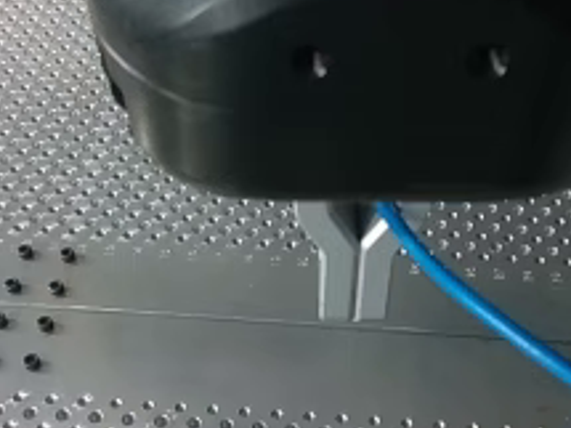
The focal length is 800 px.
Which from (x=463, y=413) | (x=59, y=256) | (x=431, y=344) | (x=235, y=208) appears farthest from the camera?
(x=235, y=208)

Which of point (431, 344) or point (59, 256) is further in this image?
point (59, 256)

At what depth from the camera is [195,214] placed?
0.608m

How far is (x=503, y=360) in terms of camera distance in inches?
20.46

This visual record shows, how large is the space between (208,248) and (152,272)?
44mm

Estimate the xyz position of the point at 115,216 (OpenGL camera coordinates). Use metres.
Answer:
(-0.127, -0.002, -0.603)

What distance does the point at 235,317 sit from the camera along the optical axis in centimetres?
54.0

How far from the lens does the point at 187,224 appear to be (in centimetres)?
59.8

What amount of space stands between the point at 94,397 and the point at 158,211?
162 mm

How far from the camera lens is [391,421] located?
48.8 cm

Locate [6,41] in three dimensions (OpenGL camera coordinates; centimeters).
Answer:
(-25.5, 15.7, -75.4)

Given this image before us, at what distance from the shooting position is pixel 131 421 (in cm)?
49.0

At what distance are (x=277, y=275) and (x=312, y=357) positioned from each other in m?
0.073

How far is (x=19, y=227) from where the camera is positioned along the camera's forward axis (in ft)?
1.953

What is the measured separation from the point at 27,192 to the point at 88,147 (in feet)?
0.212

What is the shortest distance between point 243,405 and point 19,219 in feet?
0.757

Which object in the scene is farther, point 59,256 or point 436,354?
point 59,256

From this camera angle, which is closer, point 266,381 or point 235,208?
point 266,381

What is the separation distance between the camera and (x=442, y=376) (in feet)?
1.674

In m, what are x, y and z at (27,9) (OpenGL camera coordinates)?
(-0.246, 0.195, -0.790)

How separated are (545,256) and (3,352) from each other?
0.380 meters

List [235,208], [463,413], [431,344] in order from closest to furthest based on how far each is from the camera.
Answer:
1. [463,413]
2. [431,344]
3. [235,208]

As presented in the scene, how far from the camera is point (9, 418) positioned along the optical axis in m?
0.485
